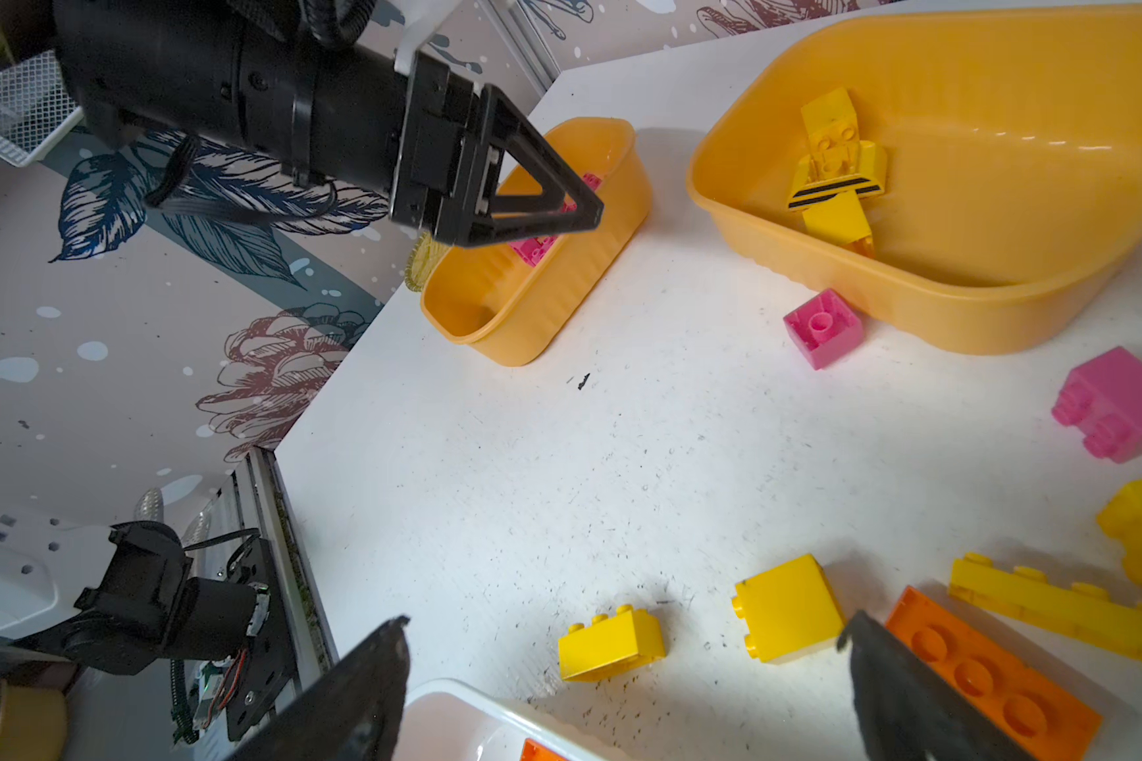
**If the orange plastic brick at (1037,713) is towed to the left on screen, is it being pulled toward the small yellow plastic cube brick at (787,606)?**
yes

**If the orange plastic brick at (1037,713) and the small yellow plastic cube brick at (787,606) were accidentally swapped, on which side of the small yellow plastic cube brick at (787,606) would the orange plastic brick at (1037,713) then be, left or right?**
left

